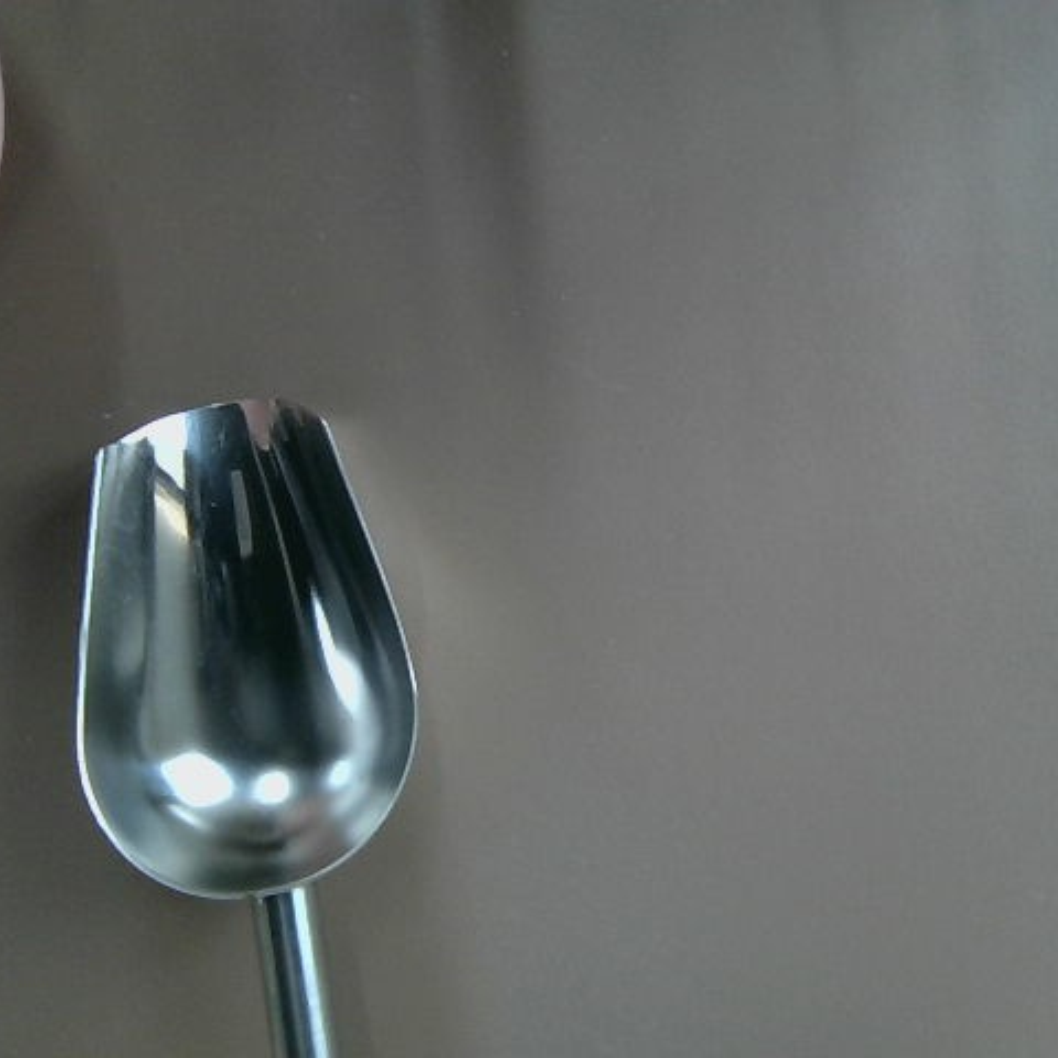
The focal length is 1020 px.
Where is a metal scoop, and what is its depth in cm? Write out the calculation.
Location: (243, 662)
Edge pixels: (78, 729), (415, 729)
Size in the image = 415 - 78 = 337 px
Actual size ≈ 9.6 cm
Depth = focal length × actual size / size in the image = 1020 × 9.6 / 337 = 29.1 cm
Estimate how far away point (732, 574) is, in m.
0.339
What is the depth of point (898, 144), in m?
0.337
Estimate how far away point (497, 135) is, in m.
0.328
